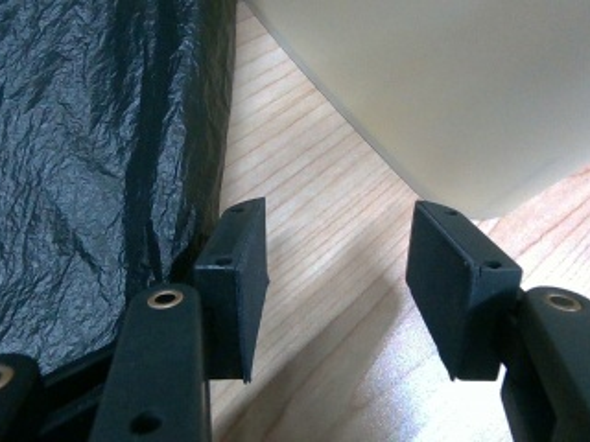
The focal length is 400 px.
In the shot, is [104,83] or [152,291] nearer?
[152,291]

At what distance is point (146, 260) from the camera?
9.9cm

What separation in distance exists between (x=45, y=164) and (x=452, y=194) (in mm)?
117

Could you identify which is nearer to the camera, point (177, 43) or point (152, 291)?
point (152, 291)

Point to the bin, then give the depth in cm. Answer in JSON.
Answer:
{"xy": [50, 155], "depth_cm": 11.2}

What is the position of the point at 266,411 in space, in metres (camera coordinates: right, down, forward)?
(-0.007, 0.046, 0.096)

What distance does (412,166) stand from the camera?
0.123m

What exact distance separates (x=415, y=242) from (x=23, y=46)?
0.416 ft

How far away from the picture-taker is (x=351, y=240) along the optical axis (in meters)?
0.118

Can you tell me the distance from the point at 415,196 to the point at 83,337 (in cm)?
10.1

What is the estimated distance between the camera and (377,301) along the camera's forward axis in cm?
11.1

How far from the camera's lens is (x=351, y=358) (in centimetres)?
10.4

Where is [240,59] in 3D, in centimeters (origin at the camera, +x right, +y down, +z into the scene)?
(-1.9, -5.6, 13.8)

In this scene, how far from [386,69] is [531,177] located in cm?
4.8

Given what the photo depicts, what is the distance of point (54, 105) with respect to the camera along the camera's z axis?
0.378 feet

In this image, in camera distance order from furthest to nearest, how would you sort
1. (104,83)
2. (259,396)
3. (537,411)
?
(104,83) → (259,396) → (537,411)

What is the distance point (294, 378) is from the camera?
0.328ft

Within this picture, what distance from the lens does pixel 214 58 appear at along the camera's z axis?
123mm
